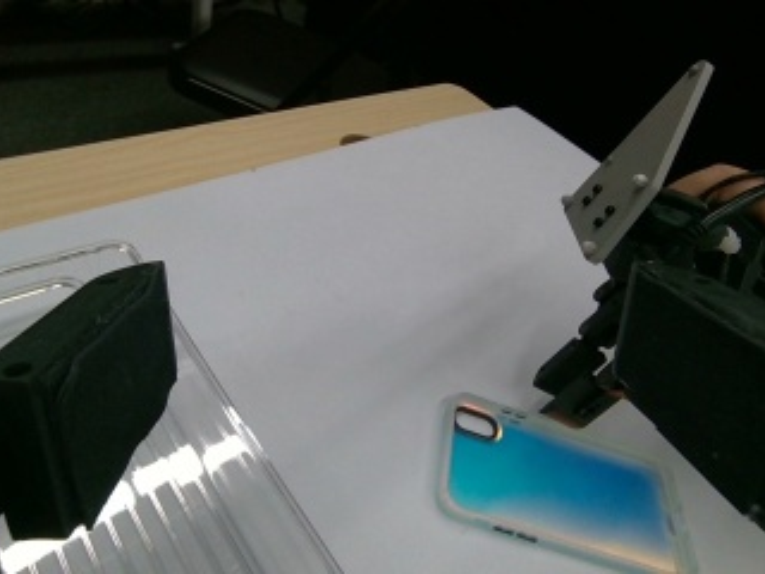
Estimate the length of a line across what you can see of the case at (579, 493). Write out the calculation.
True size ≈ 15.2 cm
Edge pixels: (442, 449), (685, 528)
Size in the image = √((685 - 442)² + (528 - 449)²) = 256 px
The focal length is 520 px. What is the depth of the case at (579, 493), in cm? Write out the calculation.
Depth = focal length × true size / size in the image = 520 × 15.2 / 256 = 30.9 cm
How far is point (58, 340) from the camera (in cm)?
7.0
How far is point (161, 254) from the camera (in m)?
0.34
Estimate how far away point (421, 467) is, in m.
0.28
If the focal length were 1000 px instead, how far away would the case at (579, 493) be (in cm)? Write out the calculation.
Depth = focal length × true size / size in the image = 1000 × 15.2 / 256 = 59.4 cm
